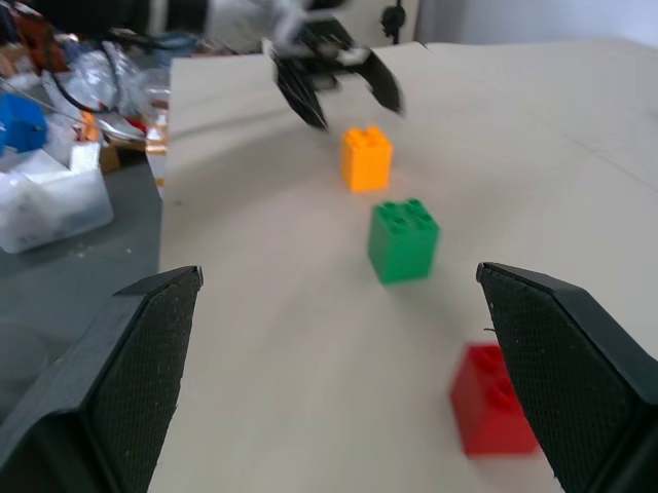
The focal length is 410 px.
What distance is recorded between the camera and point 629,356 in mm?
61

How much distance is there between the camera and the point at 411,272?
0.241 meters

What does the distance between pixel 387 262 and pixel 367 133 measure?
12.3cm

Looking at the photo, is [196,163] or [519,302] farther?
[196,163]

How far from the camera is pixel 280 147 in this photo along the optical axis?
1.234ft

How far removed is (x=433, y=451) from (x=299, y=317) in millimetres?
93

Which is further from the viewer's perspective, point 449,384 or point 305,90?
point 305,90

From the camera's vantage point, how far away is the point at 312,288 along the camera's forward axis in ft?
0.790

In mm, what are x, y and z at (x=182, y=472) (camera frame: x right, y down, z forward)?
(-56, 91, 160)

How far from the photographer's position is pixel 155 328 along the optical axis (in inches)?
2.92

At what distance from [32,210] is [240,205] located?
1.066 m

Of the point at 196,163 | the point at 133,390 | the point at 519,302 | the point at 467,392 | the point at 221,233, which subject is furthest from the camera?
the point at 196,163

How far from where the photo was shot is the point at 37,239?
3.707ft

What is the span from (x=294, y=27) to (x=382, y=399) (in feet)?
0.929

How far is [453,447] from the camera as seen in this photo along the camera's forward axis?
6.62 inches

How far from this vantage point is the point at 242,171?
0.343m

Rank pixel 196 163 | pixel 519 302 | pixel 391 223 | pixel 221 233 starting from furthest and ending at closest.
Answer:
pixel 196 163 > pixel 221 233 > pixel 391 223 > pixel 519 302

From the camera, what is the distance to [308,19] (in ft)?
1.065

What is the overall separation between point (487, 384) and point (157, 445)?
0.120 metres

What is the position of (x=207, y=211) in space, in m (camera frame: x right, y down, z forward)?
(-0.086, -0.025, 0.300)

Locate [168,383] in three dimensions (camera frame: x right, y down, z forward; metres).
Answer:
(-0.030, 0.027, 0.078)

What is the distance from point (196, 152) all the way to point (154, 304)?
0.321 m

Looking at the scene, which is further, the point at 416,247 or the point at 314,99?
the point at 314,99
